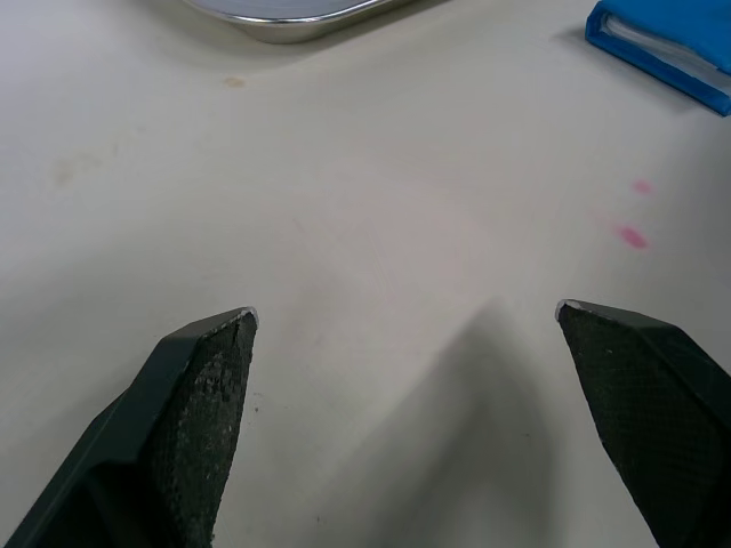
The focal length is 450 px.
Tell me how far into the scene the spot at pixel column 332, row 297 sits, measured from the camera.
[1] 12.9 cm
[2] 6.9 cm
1
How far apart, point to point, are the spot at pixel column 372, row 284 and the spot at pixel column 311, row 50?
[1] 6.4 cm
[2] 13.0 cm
2
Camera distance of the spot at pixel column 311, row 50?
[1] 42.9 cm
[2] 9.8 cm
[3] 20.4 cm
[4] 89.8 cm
3
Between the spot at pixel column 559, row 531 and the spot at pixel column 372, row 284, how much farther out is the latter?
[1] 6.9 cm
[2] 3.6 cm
2
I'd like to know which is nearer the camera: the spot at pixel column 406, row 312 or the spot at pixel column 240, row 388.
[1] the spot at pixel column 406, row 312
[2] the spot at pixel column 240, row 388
2
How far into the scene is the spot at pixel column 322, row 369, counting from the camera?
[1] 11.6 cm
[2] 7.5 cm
1
